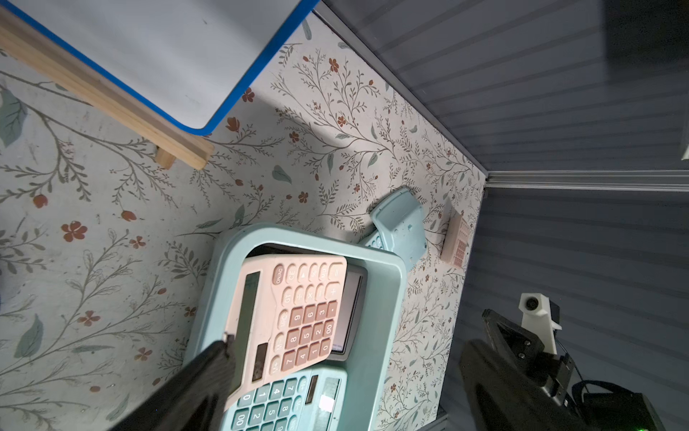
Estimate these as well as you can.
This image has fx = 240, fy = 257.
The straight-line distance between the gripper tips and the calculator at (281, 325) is 156 mm.
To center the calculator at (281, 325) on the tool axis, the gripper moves 60 mm to the left and 104 mm down.
